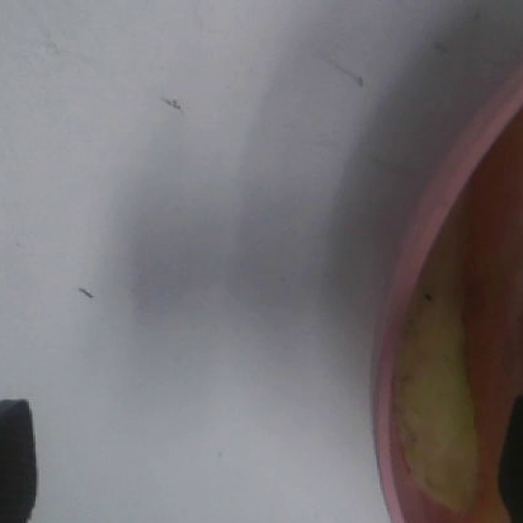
How far apart sideways are the gripper tips and the pink plate at [404, 344], and in what direction? Use centimeters. It may not be in the frame, in which case answer "not visible".
Answer:
Right: 3.5 cm
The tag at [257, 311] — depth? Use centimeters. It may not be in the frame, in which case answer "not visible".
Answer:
not visible
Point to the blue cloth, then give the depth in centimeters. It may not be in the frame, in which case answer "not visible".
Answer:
not visible
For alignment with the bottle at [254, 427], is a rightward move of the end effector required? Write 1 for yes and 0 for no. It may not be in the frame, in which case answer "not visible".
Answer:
not visible
